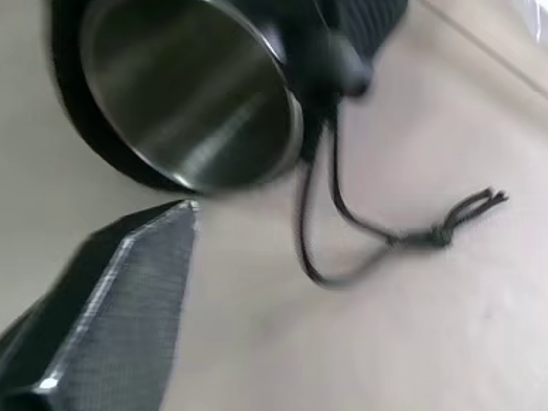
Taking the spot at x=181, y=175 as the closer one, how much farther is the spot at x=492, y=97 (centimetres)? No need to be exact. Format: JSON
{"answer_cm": 4}
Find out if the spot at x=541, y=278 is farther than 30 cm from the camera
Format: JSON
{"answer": false}
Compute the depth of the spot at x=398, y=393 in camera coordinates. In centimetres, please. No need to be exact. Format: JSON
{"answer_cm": 13}
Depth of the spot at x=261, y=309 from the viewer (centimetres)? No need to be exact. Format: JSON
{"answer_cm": 14}
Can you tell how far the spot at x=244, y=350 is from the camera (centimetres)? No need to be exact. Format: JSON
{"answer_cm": 14}
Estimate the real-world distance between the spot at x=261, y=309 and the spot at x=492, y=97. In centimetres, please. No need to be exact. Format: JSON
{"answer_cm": 12}
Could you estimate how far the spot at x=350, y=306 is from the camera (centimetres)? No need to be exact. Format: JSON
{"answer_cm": 15}
